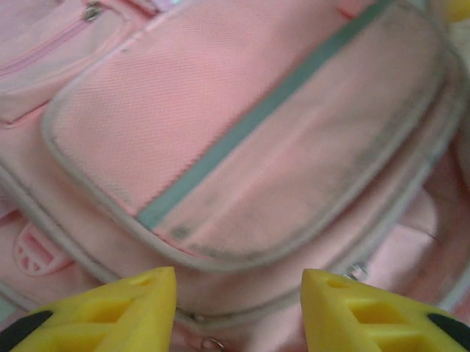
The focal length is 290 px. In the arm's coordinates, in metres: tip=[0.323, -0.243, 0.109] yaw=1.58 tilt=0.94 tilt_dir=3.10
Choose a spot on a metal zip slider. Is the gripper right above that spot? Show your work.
Metal zip slider: at (93, 10)
Going straight down, the gripper lands at: (231, 293)
Offset right in the picture ≈ -0.092 m
Offset up in the picture ≈ 0.172 m
Picture right, in the arm's axes = (cos(yaw), sin(yaw)) = (cos(1.58), sin(1.58)) = (-0.009, 1.000)
Picture up, in the arm's axes = (-sin(yaw), cos(yaw)) = (-1.000, -0.009)
Move = offset right × picture right + offset up × picture up = -0.092 × (-0.009, 1.000) + 0.172 × (-1.000, -0.009) = (-0.171, -0.094) m
Target = tip + move = (0.323, -0.243) + (-0.171, -0.094) = (0.152, -0.337) m
Distance to move = √((-0.171)² + (-0.094)²) = 0.195 m
Lined up (within 0.02 m)? 0.195 ≥ 0.02, so no
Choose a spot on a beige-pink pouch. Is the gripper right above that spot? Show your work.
Beige-pink pouch: at (105, 163)
Going straight down, the gripper lands at: (231, 293)
Offset right in the picture ≈ -0.060 m
Offset up in the picture ≈ 0.056 m
Picture right, in the arm's axes = (cos(yaw), sin(yaw)) = (cos(1.58), sin(1.58)) = (-0.009, 1.000)
Picture up, in the arm's axes = (-sin(yaw), cos(yaw)) = (-1.000, -0.009)
Move = offset right × picture right + offset up × picture up = -0.060 × (-0.009, 1.000) + 0.056 × (-1.000, -0.009) = (-0.055, -0.061) m
Target = tip + move = (0.323, -0.243) + (-0.055, -0.061) = (0.268, -0.304) m
Distance to move = √((-0.055)² + (-0.061)²) = 0.082 m
Lined up (within 0.02 m)? 0.082 ≥ 0.02, so no
